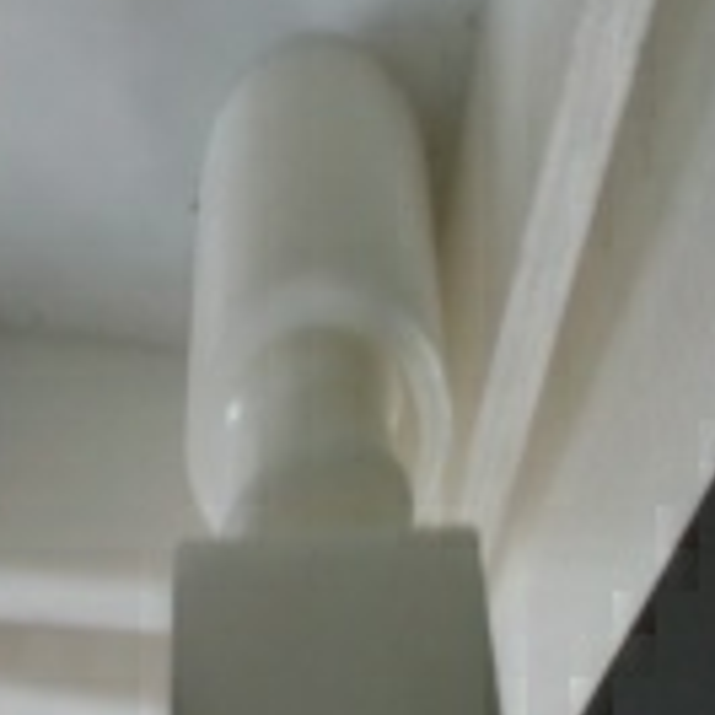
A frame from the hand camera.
**Question:** How far does the camera sit from point (94, 481)?
**Answer:** 127 mm

**Question:** From this vantage point, how far off is point (653, 491)?
**Answer:** 123 mm

**Question:** Find the depth of point (298, 223).
**Answer:** 88 mm

**Question:** depth of point (120, 583)
**Answer:** 122 mm

